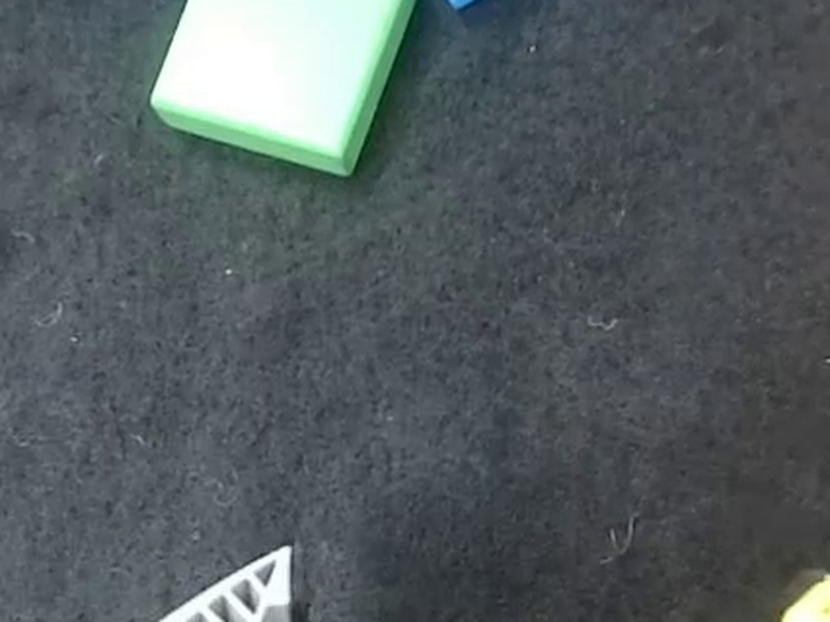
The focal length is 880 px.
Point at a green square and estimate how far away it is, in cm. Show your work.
Position in the image: (279, 63)
Opposite edges: (179, 21), (387, 82)
Span in the image = √((387 - 179)² + (82 - 21)²) = 217 px
Actual span ≈ 3.6 cm
Depth = focal length × actual span / span in the image = 880 × 3.6 / 217 = 14.6 cm
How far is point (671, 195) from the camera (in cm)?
13.6
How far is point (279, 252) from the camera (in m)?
0.148
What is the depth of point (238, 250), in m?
0.150
